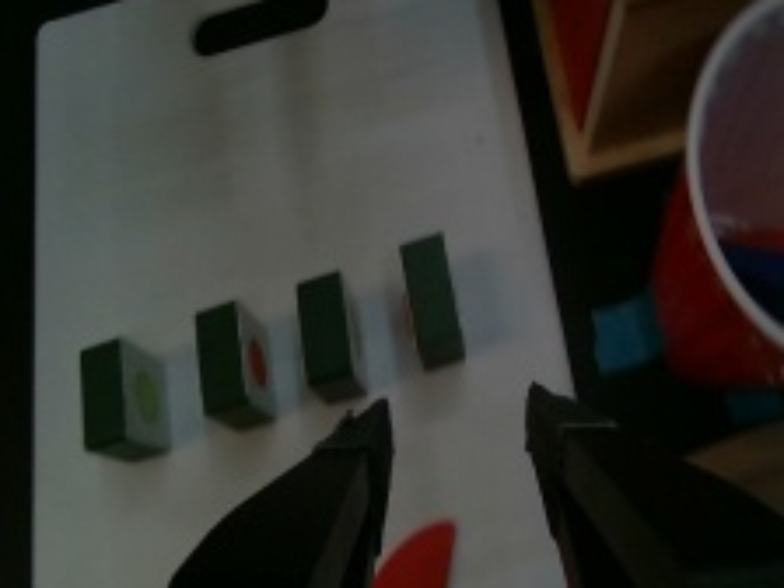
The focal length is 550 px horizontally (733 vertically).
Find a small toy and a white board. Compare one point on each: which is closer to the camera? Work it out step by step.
Small toy: at (124, 390), depth ≈ 24.7 cm
White board: at (173, 183), depth ≈ 30.6 cm
Compare the depths: 24.7 < 30.6
Closer: small toy
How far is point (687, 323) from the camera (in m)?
0.220
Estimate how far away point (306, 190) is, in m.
0.297
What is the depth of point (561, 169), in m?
0.284
